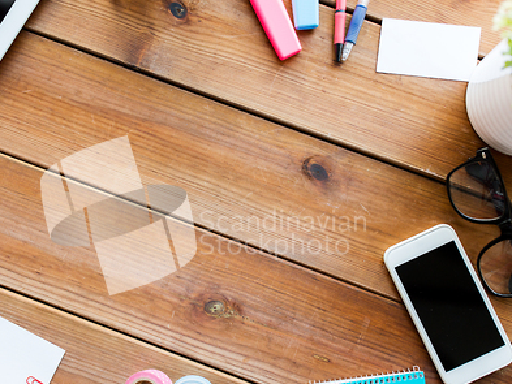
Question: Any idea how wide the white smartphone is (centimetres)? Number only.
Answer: 6.2

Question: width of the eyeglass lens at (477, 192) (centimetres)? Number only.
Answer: 5.0

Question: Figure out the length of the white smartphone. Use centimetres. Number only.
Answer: 12.6

